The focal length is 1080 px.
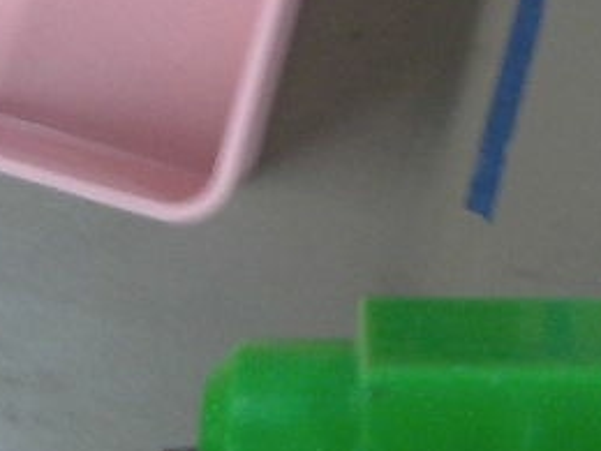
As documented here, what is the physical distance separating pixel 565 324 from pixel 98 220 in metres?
0.253

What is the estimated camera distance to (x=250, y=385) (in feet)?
0.468

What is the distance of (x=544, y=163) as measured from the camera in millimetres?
359

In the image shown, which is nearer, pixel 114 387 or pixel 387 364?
pixel 387 364

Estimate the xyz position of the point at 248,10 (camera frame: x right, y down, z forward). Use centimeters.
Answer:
(-1.8, -7.4, 36.4)

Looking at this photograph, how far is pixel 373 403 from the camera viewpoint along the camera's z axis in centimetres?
13.0

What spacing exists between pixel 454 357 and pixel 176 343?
248 mm

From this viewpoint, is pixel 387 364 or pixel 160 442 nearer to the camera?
pixel 387 364

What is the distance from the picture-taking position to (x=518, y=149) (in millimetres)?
360

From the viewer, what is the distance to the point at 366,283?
36.5 centimetres

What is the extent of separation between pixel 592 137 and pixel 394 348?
242mm

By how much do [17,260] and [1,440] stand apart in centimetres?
6.1

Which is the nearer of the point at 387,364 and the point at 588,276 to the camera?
the point at 387,364

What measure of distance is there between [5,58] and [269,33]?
143mm

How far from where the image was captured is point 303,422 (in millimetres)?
139

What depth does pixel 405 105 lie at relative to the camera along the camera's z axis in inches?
14.26

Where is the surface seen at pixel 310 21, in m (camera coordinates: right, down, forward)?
(0.003, -0.070, 0.364)

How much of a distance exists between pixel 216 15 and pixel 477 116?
9.6 cm

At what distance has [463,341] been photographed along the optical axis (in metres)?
0.137

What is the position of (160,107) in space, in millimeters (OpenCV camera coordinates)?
(-48, -40, 368)

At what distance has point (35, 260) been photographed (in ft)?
1.229
